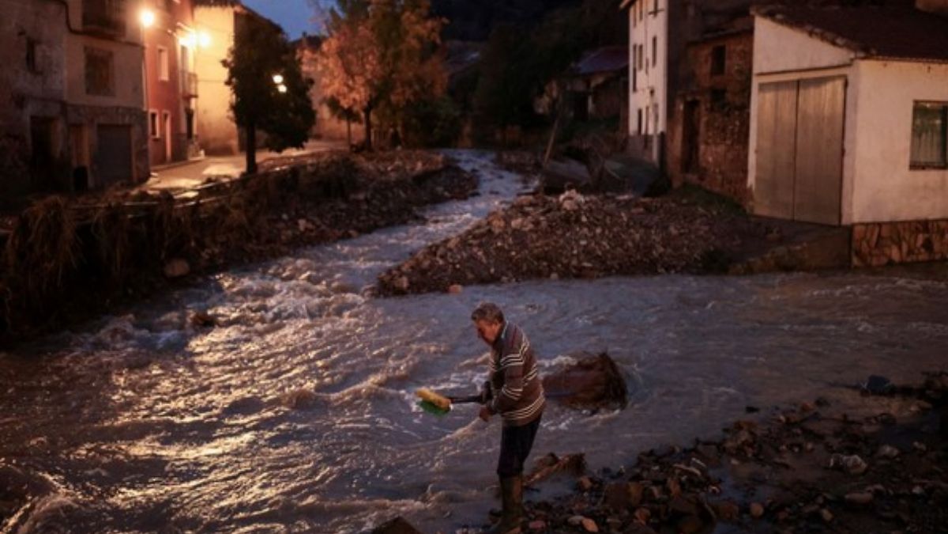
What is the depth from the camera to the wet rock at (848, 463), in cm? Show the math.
Edge pixels: (829, 463), (868, 465)
Real size across the view ≈ 33.0 cm
Apparent size = √((868 − 829)² + (465 − 463)²) = 39 px
Focal length ≈ 890 px
Distance = focal length × real size ÷ apparent size = 890 × 33.0 ÷ 39 = 753.1 cm
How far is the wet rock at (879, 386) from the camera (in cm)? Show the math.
Edge pixels: (862, 384), (893, 385)
Real size across the view ≈ 35.6 cm
Apparent size = √((893 − 862)² + (385 − 384)²) = 31 px
Distance = focal length × real size ÷ apparent size = 890 × 35.6 ÷ 31 = 1022.1 cm
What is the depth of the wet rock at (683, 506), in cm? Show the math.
Edge pixels: (669, 506), (696, 505)
Real size across the view ≈ 20.2 cm
Apparent size = √((696 − 669)² + (506 − 505)²) = 27 px
Distance = focal length × real size ÷ apparent size = 890 × 20.2 ÷ 27 = 665.9 cm
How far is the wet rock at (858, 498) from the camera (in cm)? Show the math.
Edge pixels: (844, 499), (874, 498)
Real size across the view ≈ 22.4 cm
Apparent size = √((874 − 844)² + (499 − 498)²) = 30 px
Distance = focal length × real size ÷ apparent size = 890 × 22.4 ÷ 30 = 664.5 cm
